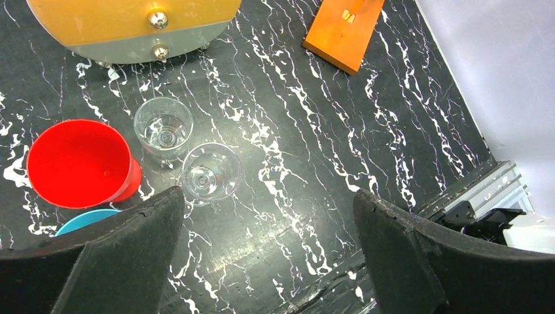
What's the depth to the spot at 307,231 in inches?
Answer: 19.5
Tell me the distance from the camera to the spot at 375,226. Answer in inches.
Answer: 4.6
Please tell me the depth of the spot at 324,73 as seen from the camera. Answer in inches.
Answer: 21.8
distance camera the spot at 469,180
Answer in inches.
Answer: 25.1
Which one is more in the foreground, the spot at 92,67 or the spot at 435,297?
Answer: spot at 435,297
